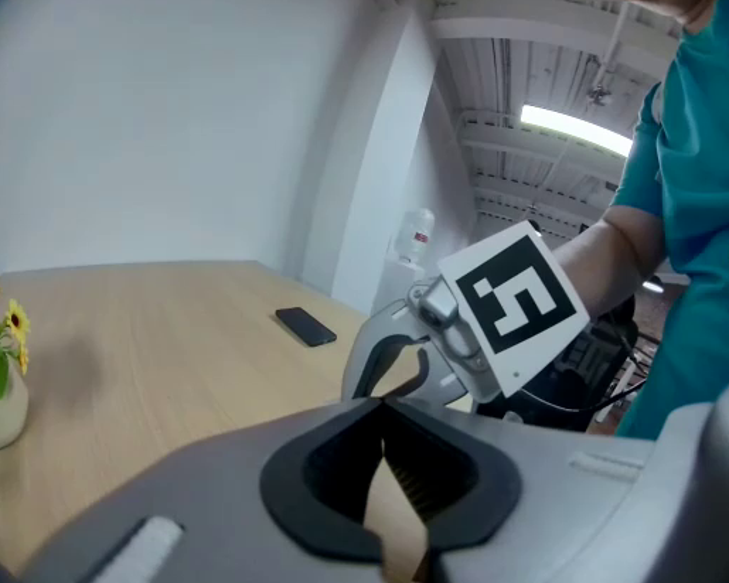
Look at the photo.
- viewer distance to the spot at pixel (549, 262): 9 cm
- measured depth of the spot at pixel (255, 170): 79 cm
- the spot at pixel (382, 220) → the spot at pixel (255, 170) length: 78 cm
- nearest to cam (the spot at pixel (382, 220)|the spot at pixel (455, 177)): the spot at pixel (382, 220)
- measured distance the spot at pixel (549, 262) to the spot at pixel (467, 145): 346 cm
- the spot at pixel (455, 177) distance from the spot at pixel (450, 188): 22 cm
- depth reading for the spot at pixel (450, 188): 299 cm
- the spot at pixel (467, 145) distance from lens: 251 cm
